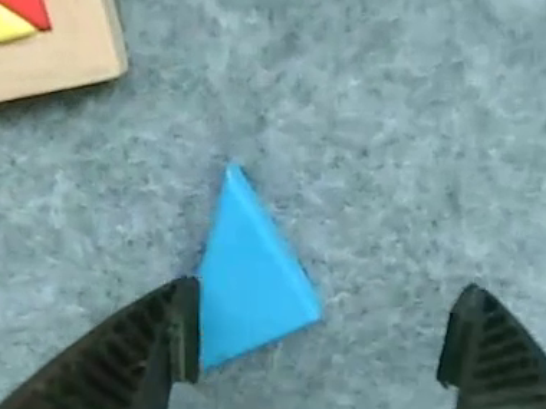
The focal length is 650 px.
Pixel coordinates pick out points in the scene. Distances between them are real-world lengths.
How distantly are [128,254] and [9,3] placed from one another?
0.05 metres

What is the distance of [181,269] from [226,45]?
0.05 m

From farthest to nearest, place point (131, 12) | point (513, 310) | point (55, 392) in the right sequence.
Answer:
point (513, 310)
point (131, 12)
point (55, 392)

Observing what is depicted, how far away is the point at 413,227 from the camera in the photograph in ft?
0.42

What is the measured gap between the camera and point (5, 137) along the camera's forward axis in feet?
0.40

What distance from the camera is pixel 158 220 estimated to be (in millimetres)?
127

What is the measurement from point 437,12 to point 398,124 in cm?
2.1

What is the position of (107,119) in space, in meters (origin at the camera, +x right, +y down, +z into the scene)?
(-0.031, -0.016, 0.120)

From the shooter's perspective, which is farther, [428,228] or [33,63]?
[428,228]

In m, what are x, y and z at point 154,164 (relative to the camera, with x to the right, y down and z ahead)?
(-0.023, -0.008, 0.123)

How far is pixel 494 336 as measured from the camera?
10.6cm

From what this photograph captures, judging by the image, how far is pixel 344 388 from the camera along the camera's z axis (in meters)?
0.14

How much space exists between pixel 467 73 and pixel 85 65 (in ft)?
0.22

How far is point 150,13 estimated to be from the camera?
11.2 centimetres

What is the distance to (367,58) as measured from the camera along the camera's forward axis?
0.12m

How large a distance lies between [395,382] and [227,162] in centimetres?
6.0

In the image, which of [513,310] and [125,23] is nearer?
[125,23]

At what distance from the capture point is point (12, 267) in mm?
131

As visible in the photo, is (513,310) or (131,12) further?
(513,310)

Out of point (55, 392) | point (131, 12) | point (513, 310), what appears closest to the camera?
point (55, 392)

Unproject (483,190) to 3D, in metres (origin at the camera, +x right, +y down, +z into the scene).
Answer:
(0.040, -0.003, 0.125)

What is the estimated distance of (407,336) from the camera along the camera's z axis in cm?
13.7

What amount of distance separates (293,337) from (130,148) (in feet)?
0.17
